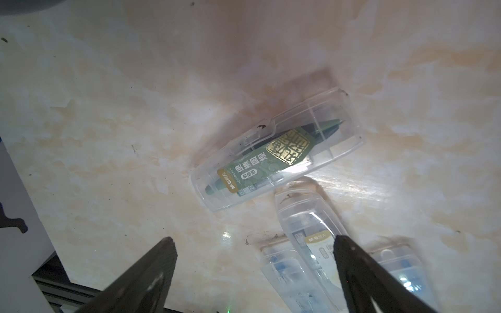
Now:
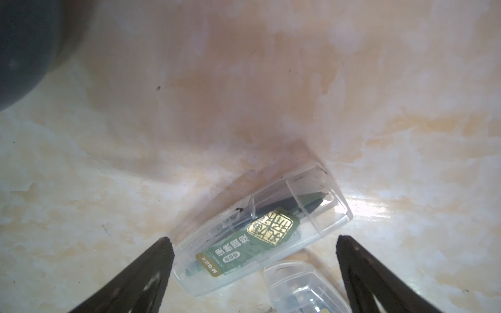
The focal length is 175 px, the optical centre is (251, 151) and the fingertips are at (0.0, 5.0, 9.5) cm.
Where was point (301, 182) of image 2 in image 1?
[321, 107]
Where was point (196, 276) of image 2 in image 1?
[215, 194]
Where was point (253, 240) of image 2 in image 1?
[270, 158]
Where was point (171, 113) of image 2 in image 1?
[202, 34]
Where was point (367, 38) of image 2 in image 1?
out of view
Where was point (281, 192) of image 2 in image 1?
[302, 114]
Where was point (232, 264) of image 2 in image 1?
[249, 181]
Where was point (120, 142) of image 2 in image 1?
[152, 61]
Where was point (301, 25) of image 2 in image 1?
out of view
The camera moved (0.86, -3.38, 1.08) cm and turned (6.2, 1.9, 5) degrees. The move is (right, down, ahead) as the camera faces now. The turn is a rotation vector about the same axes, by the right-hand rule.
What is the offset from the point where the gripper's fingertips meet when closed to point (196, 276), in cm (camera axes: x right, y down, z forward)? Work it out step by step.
Match in image 1: (215, 194)
Lens distortion: small, but non-square pixels can throw off triangulation
Estimated depth ≈ 12.2 cm
Right of the camera ≈ -3.9 cm
Down from the camera ≈ 8.2 cm
Offset = (right, down, depth) - fingertips = (-3.9, 8.2, 12.2) - (0.0, 5.0, 9.5) = (-3.9, 3.2, 2.7) cm
If I closed now, would that point be between the fingertips? no
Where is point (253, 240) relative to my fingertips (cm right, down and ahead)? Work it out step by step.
Match in image 1: (270, 158)
Lens distortion: small
Corrected for the turn = (270, 158) rotated by (-6.2, -1.9, -5) degrees = (266, 176)
Shift in y = 176 - 240 = -64 px
Pixels from centre = 176 - 151 = 25 px
Depth = (focal length · move down - pixels from centre · move ahead) / shift = (175 · (-3.38) - 25 · 1.08) / (-64) = (-591.5 - 27) / (-64) = -618.5 / (-64) = 9.7 cm
Right of the camera ≈ 0.1 cm
Down from the camera ≈ 4.6 cm
Offset = (right, down, depth) - fingertips = (0.1, 4.6, 9.7) - (0.0, 5.0, 9.5) = (0.1, -0.4, 0.2) cm
If I closed now, would that point be between the fingertips? yes
